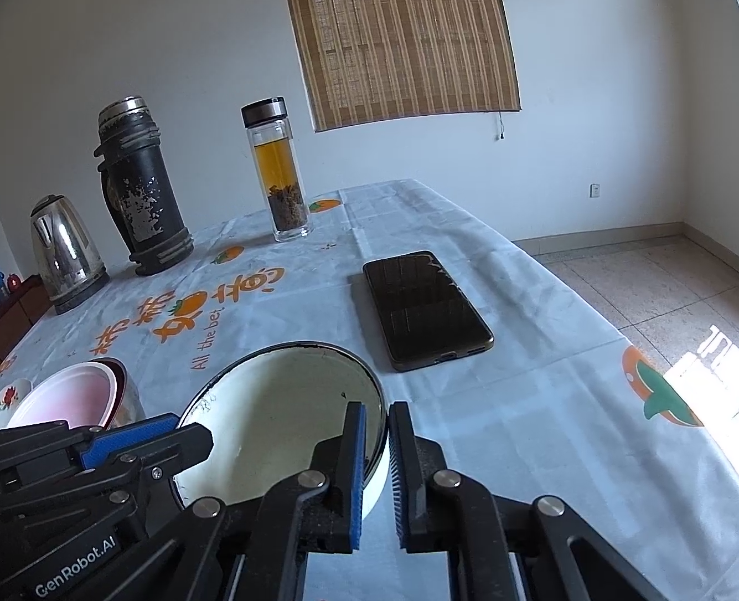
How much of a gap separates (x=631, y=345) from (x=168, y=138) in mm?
2082

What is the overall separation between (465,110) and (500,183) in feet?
1.589

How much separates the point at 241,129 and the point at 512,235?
173.1cm

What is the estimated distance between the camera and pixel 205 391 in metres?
0.161

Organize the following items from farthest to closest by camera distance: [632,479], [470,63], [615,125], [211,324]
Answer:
[615,125] → [470,63] → [211,324] → [632,479]

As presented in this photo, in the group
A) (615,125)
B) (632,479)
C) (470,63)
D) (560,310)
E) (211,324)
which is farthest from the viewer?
(615,125)

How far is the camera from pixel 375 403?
0.453 ft

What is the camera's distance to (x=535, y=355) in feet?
0.699

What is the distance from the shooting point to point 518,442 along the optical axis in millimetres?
161

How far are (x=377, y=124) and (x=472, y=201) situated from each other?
71.5 cm

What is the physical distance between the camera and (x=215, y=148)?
1582 mm

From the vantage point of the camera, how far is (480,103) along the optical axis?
1.627 m

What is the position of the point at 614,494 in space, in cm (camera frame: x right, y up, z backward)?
(12.3, -9.4, -11.6)

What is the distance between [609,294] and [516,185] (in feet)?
2.806

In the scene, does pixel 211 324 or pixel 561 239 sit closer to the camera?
pixel 211 324

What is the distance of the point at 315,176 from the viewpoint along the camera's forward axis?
5.805 ft

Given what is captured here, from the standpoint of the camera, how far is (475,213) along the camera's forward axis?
6.376 feet

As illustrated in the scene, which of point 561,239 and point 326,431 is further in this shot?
point 561,239

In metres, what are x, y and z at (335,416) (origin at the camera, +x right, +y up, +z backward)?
(-0.017, -0.057, -0.161)

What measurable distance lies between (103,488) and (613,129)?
270.3cm

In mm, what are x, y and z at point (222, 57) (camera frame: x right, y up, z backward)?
(-771, 1297, -1334)

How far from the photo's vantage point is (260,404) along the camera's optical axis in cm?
17.0
